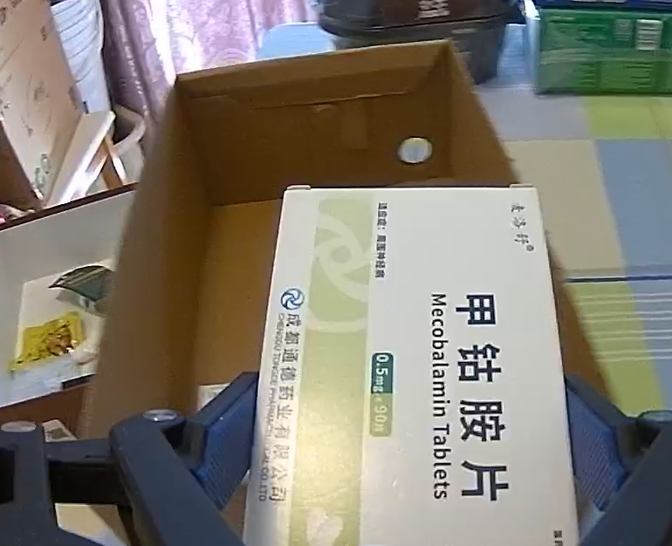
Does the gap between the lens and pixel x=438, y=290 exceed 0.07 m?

yes

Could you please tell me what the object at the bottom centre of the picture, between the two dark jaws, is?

It is a box of Mecobalamin Tablets.

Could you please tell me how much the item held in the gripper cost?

I'm sorry, but the photo doesn't show what it cost, so I can't tell.

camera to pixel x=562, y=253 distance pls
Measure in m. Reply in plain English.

I'd say 0.464 m.

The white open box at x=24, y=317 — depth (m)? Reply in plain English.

About 0.856 m from the camera.

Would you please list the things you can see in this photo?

I can see a white and green medicine box, a gripper, an open brown cardboard box, a white-lined box with small packets in it, a dark container, a green package, a pinkish-purple curtain and a checked cloth surface.

